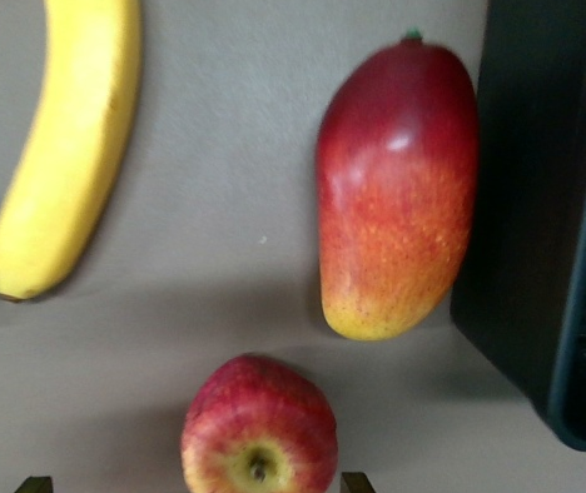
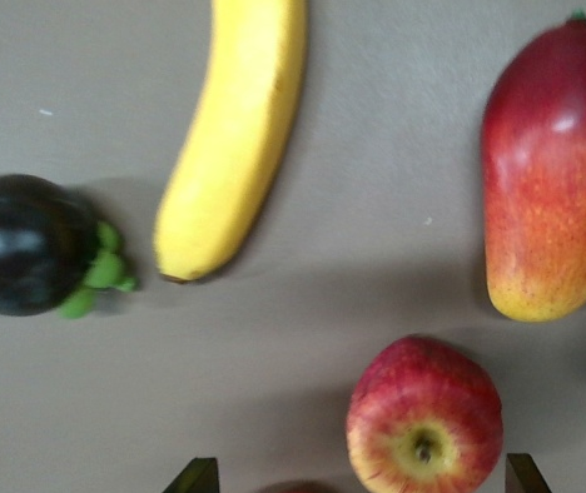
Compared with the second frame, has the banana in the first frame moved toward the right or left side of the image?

left

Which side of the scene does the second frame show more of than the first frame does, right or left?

left

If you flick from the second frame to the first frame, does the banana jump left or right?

left

